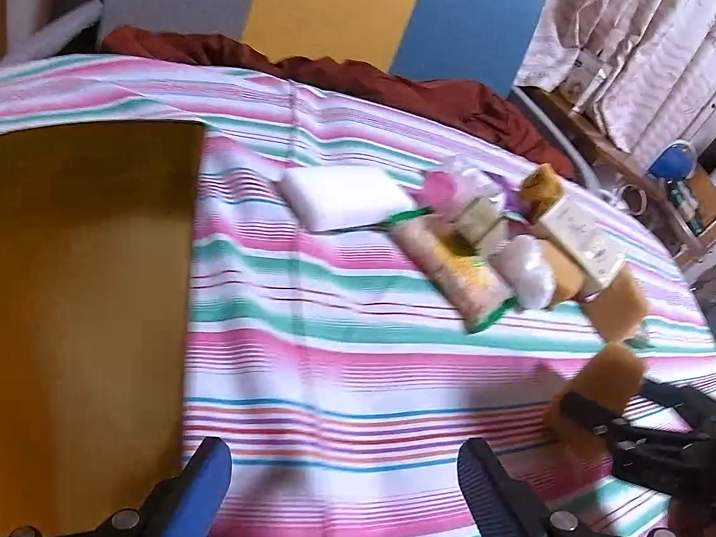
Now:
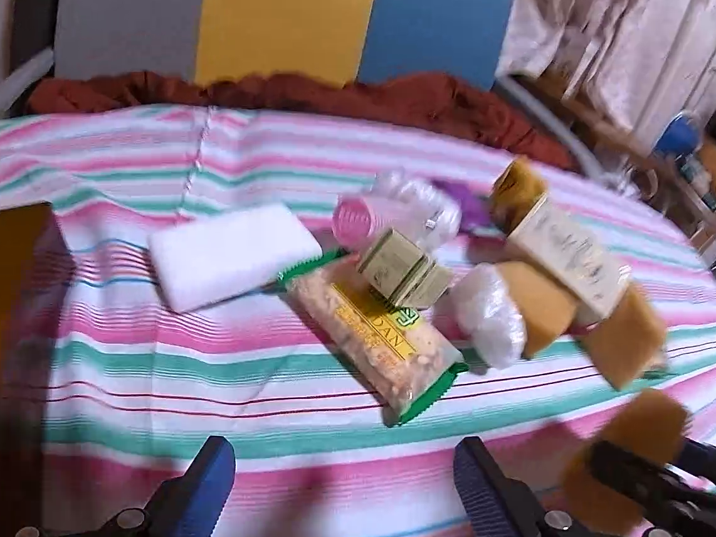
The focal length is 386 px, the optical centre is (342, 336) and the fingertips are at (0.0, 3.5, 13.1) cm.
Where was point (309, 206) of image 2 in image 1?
[392, 174]
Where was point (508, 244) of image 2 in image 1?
[535, 226]
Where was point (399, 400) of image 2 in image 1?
[477, 315]
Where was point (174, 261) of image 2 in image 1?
[313, 193]
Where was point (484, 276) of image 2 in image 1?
[526, 242]
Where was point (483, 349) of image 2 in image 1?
[523, 294]
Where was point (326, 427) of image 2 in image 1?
[428, 327]
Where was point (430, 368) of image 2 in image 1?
[495, 296]
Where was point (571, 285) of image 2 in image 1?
[581, 261]
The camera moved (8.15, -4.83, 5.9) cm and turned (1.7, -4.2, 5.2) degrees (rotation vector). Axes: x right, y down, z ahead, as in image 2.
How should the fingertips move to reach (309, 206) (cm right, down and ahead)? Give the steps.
Match in image 1: (392, 174)
Lens distortion: small
Corrected for the turn = (392, 174) rotated by (-1.7, 4.2, -5.2) degrees = (406, 181)
Shift in x = 406 - 309 = 97 px
Pixels from centre = 406 - 342 = 64 px
Depth = (focal length · move right - pixels from centre · move ahead) / shift = (386 · 8.15 - 64 · 5.9) / 97 = (3145.9 - 377.6) / 97 = 2768.3 / 97 = 28.5 cm
Right of the camera ≈ -2.6 cm
Down from the camera ≈ -10.1 cm
From the fingertips = (right, down, depth) - fingertips = (-2.6, -10.1, 28.5) - (0.0, 3.5, 13.1) = (-2.6, -13.6, 15.4) cm
If I closed now, would that point be between the fingertips? no
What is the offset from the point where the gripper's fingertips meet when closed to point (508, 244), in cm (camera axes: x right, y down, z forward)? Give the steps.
Match in image 1: (535, 226)
Lens distortion: too large to triangulate
Depth ≈ 26.3 cm
Right of the camera ≈ 12.3 cm
Down from the camera ≈ -6.9 cm
From the fingertips = (right, down, depth) - fingertips = (12.3, -6.9, 26.3) - (0.0, 3.5, 13.1) = (12.3, -10.4, 13.2) cm
If I closed now, would that point be between the fingertips? no
